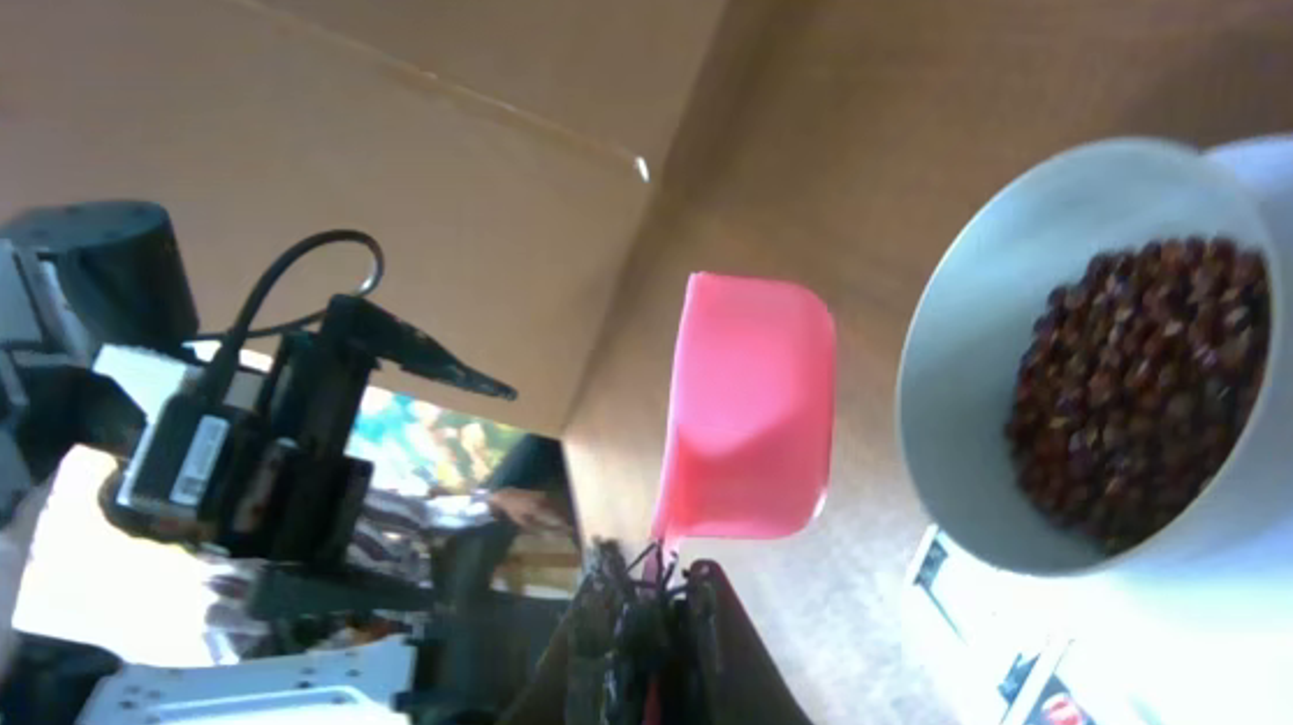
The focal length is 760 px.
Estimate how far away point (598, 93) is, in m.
0.933
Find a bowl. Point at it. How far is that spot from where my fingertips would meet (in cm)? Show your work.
Where the fingertips would meet: pixel (670, 597), depth ≈ 9.5 cm
Bowl: pixel (1125, 193), depth ≈ 21.3 cm
Ahead = object depth - fingertip depth = 21.3 - 9.5 = 11.8 cm
Right of the fingertips ≈ 12.9 cm
Down from the fingertips ≈ -7.1 cm
Straight-line distance = √(ahead² + right² + down²) = √(11.8² + 12.9² + (-7.1)²) = 18.9 cm
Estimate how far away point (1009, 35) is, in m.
0.396
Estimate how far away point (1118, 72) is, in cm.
32.0
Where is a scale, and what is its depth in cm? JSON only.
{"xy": [1264, 645], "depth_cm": 18.0}
